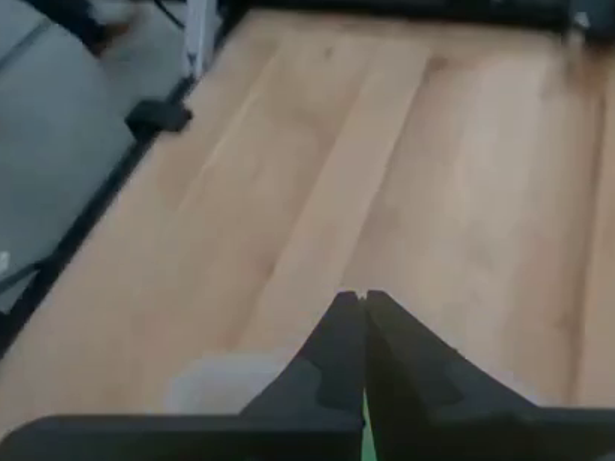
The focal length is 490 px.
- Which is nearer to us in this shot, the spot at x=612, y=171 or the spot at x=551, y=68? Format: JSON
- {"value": "spot at x=612, y=171"}
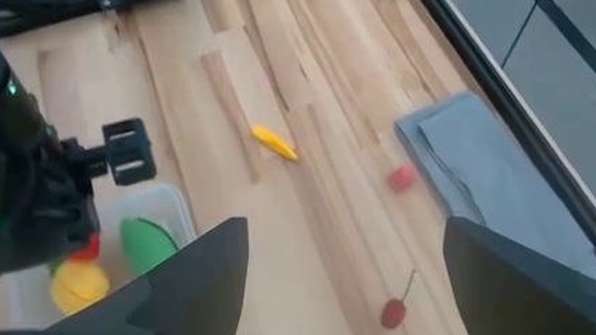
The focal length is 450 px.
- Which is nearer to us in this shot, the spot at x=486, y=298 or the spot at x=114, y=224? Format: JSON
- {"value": "spot at x=486, y=298"}
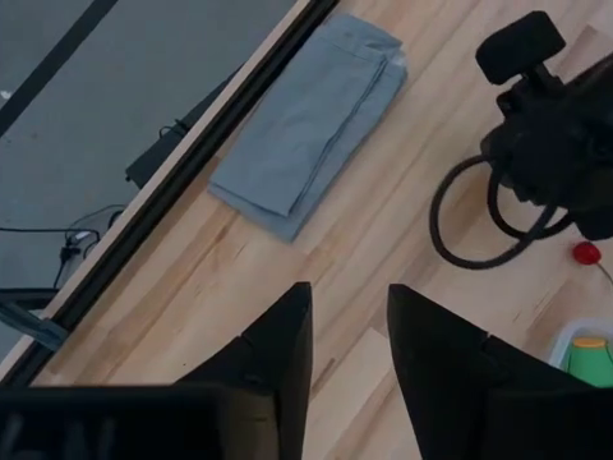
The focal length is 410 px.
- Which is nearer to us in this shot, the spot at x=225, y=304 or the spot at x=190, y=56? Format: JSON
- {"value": "spot at x=225, y=304"}
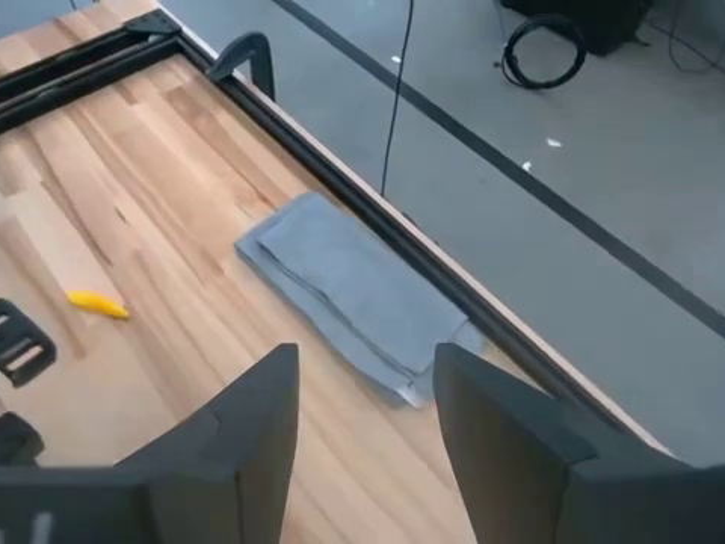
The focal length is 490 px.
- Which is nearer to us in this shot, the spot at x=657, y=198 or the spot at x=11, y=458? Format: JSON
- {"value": "spot at x=11, y=458"}
